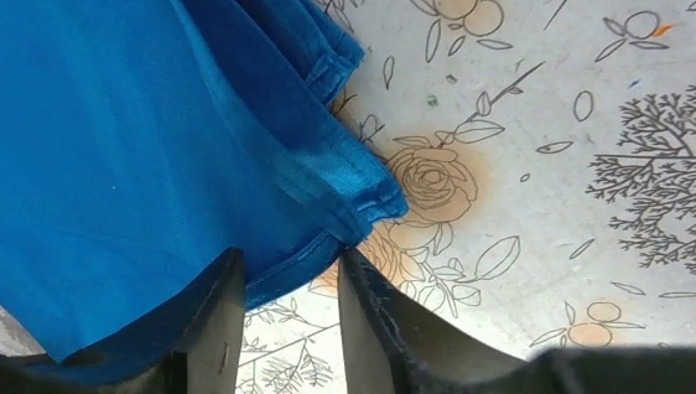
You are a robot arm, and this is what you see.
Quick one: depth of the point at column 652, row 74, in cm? 11.7 cm
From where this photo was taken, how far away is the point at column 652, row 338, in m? 0.158 m
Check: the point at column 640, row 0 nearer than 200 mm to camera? yep
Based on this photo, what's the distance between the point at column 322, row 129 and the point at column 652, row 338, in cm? 10.9 cm
